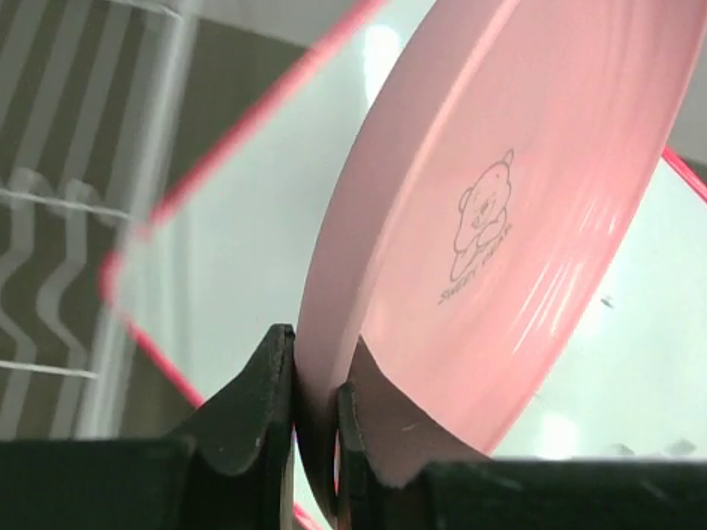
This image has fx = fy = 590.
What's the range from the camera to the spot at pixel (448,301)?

About 19.9 centimetres.

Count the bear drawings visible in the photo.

one

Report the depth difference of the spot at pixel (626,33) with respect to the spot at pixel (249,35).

About -32.5 centimetres.

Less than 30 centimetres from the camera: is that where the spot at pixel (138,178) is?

No.

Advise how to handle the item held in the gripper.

grip the rim firmly, avoid dropping it

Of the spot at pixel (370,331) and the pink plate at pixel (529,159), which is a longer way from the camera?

The pink plate at pixel (529,159).

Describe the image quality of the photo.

slightly soft, with bright reflections

